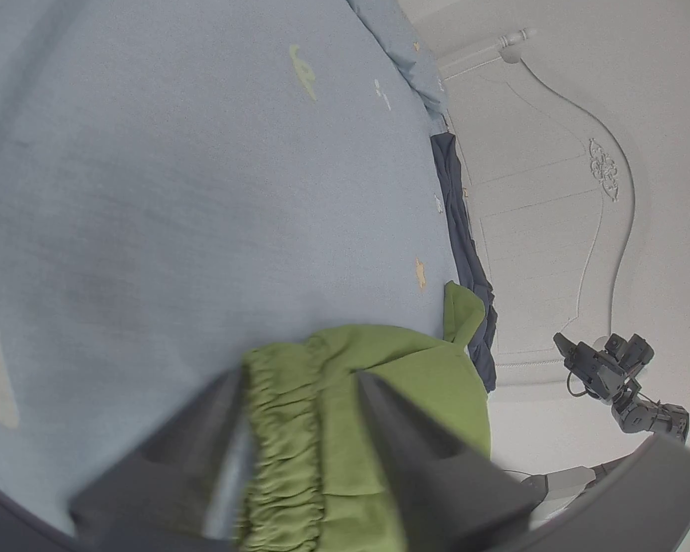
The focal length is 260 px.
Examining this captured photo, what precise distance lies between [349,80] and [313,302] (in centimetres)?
22.8

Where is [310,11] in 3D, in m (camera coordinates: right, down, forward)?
(-0.023, -0.263, 0.178)

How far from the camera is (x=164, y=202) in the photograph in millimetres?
67

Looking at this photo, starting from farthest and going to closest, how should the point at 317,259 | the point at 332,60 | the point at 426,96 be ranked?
the point at 426,96 > the point at 332,60 > the point at 317,259

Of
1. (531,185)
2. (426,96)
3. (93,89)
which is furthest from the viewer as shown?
(531,185)

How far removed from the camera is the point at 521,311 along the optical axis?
0.83 meters

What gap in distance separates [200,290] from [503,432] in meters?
1.14

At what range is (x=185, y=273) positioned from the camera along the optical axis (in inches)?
2.85

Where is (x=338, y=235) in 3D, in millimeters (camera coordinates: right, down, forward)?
(-4, -24, 153)

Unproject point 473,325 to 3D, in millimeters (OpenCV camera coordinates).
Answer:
(175, 69, 340)

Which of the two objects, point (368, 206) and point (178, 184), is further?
point (368, 206)

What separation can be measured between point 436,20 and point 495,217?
125.8cm

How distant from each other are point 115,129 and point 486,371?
2.275 ft

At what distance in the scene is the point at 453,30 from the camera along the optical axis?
99.4 centimetres

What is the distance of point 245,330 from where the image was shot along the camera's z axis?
0.09m

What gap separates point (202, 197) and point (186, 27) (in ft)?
0.29

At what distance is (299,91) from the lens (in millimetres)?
140

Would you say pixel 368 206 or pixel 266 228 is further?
pixel 368 206

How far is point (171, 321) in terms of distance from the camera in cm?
6.7

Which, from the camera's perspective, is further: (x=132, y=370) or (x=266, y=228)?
(x=266, y=228)

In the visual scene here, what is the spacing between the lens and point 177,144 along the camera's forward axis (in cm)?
7.1

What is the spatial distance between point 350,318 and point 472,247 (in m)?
0.56

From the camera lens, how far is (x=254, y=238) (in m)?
0.10
